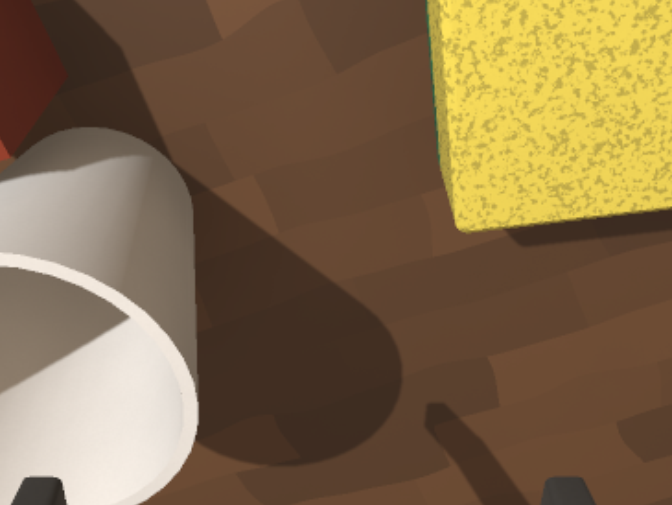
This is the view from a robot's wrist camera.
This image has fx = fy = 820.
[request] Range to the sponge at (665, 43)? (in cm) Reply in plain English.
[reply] That's 16.9 cm.
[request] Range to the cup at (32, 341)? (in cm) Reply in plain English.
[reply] That's 21.8 cm.
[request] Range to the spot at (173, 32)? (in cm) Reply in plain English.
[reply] That's 20.2 cm.
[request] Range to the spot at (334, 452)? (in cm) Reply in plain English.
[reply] That's 28.6 cm.
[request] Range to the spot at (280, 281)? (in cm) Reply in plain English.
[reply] That's 24.6 cm.
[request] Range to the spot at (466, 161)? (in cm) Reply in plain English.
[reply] That's 18.3 cm.
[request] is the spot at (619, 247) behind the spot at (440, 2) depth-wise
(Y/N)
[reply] Y
